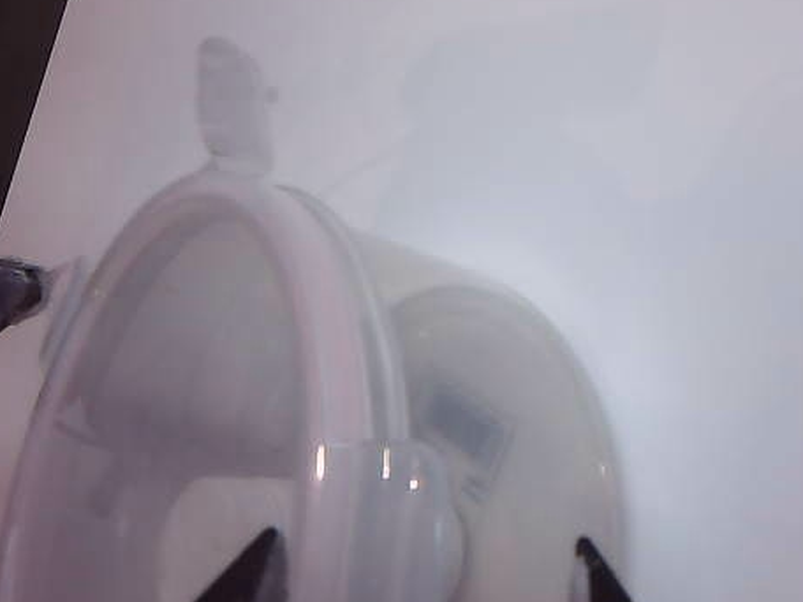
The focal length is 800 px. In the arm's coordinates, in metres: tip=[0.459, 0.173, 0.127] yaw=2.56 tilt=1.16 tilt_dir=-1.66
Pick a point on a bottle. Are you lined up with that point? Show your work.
Bottle: at (474, 428)
Going straight down, the gripper lands at: (793, 551)
Offset right in the image: about -0.081 m
Offset up in the image: about 0.028 m
Image right, in the arm's axes = (cos(yaw), sin(yaw)) = (cos(2.56), sin(2.56)) = (-0.836, 0.549)
Image up, in the arm's axes = (-sin(yaw), cos(yaw)) = (-0.549, -0.836)
Move = offset right * image right + offset up * image up = -0.081 * (-0.836, 0.549) + 0.028 * (-0.549, -0.836) = (0.052, -0.068) m
Target = tip + move = (0.459, 0.173) + (0.052, -0.068) = (0.511, 0.105) m
Distance to move = sqrt(0.052^2 + (-0.068)^2) = 0.086 m
Lined up (within 0.02 m)? 0.086 >= 0.02, so no
